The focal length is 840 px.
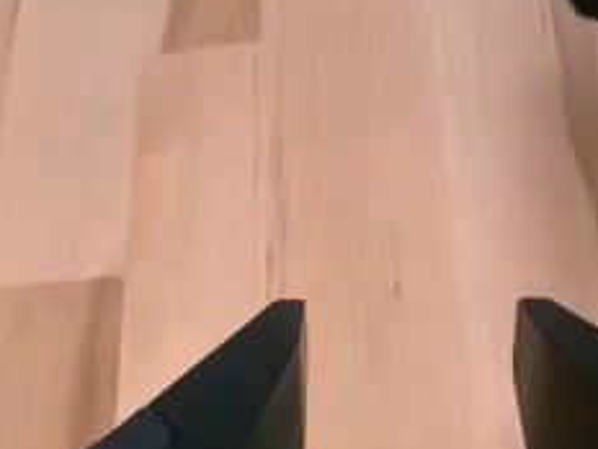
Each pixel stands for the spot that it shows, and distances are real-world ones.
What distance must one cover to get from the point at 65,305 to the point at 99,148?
0.05 metres

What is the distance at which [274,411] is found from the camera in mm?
78

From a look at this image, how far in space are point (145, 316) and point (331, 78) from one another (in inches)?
3.38

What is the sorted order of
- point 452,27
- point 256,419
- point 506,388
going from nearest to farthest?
point 256,419
point 506,388
point 452,27

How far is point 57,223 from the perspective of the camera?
9.71 inches

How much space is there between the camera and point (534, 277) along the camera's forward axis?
8.18 inches

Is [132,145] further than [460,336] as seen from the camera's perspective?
Yes

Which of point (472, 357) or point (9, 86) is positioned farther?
point (9, 86)

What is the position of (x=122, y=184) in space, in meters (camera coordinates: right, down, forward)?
(-0.051, -0.012, 0.247)

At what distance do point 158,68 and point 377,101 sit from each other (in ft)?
0.23

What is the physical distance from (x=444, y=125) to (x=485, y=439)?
8.5 centimetres

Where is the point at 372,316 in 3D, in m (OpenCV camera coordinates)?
(0.019, 0.023, 0.214)

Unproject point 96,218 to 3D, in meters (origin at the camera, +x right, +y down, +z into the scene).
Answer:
(-0.058, -0.002, 0.244)

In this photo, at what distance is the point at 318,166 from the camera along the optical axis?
0.23m

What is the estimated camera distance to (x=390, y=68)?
0.24 m

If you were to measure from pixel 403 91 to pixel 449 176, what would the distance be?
0.03m

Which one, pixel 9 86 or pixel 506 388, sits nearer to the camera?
pixel 506 388

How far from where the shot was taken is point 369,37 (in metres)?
0.25

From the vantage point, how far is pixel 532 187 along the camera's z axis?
0.713ft

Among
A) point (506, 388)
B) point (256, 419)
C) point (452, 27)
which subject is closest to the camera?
point (256, 419)

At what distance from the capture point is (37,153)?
25.8cm

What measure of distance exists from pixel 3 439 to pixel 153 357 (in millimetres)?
44

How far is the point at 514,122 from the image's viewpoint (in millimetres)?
226
